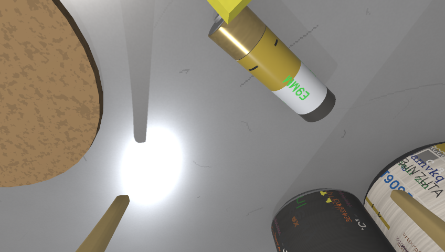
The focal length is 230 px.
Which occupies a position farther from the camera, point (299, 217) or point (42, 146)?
point (299, 217)

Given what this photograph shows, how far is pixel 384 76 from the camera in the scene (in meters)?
0.09

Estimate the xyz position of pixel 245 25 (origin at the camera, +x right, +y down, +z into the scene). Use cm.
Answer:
(0.6, -2.9, 6.7)

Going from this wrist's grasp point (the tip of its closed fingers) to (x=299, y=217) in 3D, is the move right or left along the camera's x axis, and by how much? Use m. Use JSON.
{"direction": "right", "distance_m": 0.023}

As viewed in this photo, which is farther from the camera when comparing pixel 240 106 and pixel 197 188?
pixel 197 188

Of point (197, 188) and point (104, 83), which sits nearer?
point (104, 83)

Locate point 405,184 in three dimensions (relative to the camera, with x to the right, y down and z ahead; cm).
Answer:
(8.4, 2.7, 10.7)

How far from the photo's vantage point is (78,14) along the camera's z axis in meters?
0.07

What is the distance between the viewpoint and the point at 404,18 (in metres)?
0.08

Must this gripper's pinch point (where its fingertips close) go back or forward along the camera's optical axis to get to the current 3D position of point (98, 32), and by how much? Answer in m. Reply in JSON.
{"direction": "back", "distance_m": 0.017}

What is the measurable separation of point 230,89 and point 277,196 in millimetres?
70

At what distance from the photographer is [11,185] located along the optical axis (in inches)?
4.07

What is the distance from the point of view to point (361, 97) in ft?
0.32

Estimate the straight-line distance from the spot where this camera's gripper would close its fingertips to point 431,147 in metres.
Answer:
0.09

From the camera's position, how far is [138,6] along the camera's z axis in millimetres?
74

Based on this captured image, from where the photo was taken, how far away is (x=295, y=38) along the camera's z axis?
0.273 ft

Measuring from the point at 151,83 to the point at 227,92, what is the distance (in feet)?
0.10

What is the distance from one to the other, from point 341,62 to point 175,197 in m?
0.10

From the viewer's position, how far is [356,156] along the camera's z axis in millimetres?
117

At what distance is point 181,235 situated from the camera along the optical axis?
0.459 feet

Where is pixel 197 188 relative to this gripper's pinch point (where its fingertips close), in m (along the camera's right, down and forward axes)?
(-0.028, 0.004, 0.025)

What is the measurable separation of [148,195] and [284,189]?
0.07 metres

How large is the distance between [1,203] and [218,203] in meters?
0.11

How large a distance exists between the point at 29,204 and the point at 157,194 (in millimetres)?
63

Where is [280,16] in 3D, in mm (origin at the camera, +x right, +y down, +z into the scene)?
(20, -37, 79)
